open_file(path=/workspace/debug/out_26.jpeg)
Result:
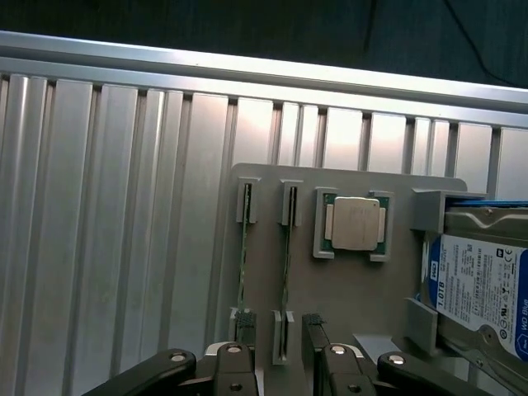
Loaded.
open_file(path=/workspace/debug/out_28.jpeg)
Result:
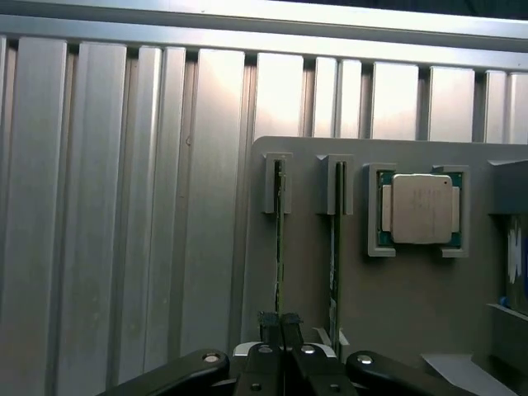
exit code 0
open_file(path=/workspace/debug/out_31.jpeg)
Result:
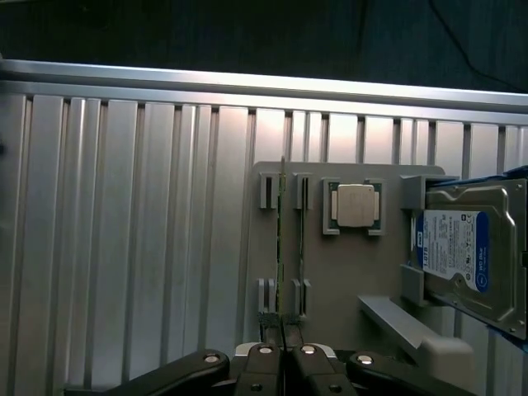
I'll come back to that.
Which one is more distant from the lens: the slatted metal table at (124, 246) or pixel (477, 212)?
The slatted metal table at (124, 246).
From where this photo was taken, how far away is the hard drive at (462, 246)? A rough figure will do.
25 centimetres.
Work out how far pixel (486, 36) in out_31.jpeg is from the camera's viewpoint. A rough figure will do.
126 centimetres.
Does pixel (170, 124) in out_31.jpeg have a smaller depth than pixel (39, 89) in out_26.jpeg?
No.
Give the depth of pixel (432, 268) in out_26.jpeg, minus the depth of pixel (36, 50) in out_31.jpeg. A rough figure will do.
-92 centimetres.
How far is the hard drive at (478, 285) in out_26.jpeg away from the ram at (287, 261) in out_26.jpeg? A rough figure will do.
13 centimetres.
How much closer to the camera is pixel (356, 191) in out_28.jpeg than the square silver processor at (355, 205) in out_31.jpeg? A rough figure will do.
12 centimetres.
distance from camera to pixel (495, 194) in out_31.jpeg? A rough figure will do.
22 centimetres.
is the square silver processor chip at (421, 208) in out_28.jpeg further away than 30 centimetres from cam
No.
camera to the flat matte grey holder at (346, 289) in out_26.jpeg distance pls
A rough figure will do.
28 centimetres.
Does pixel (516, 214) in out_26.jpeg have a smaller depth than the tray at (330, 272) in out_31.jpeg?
Yes.
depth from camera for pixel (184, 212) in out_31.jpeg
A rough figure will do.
35 centimetres.
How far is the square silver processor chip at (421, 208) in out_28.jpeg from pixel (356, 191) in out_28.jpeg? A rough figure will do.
4 centimetres.
